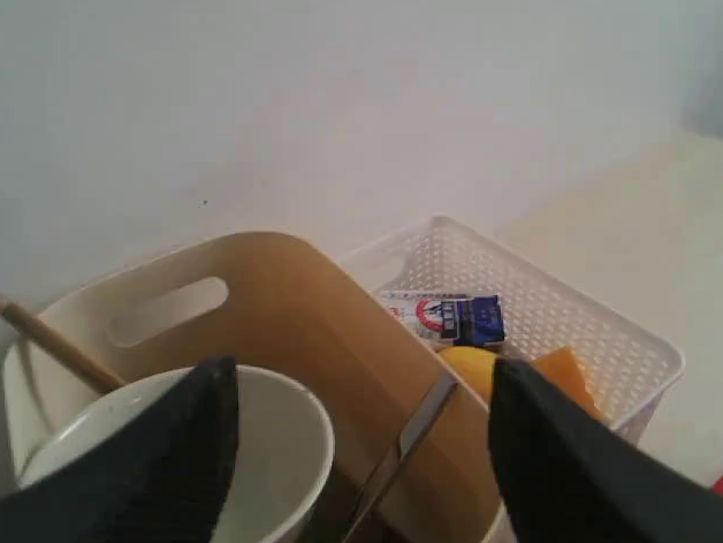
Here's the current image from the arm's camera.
From this vantage point, how far off is the white bowl at pixel [276, 452] in centimeters? -> It's about 26.2 cm away.
What distance is the lemon at pixel [467, 367] from the camera at in centimeters? -> Depth: 37.6 cm.
Is the spot at pixel [455, 359] less than 56 cm away from where the picture was taken? Reply YES or NO. -> YES
How far from the spot at pixel [458, 181] is the silver knife at pixel [417, 424] in centimeters? -> The distance is about 27.5 cm.
Could you work out the distance between the white bowl at pixel [276, 452] and the lemon at pixel [467, 367] in centimeters? -> It comes to 15.8 cm.
